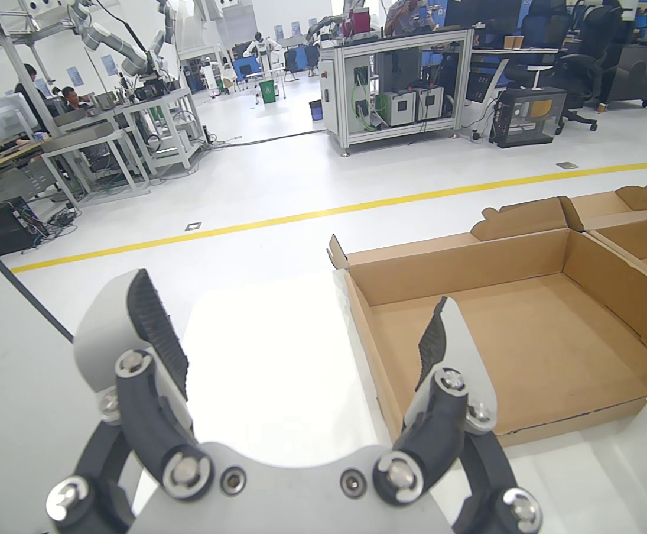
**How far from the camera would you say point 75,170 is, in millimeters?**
approx. 3137mm

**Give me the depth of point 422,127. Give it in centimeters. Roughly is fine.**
approx. 301cm

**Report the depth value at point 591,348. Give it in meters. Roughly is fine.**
approx. 0.32m

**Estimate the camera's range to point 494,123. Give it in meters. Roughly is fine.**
approx. 2.77m

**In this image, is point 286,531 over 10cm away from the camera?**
nope

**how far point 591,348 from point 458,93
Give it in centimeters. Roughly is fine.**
approx. 333cm

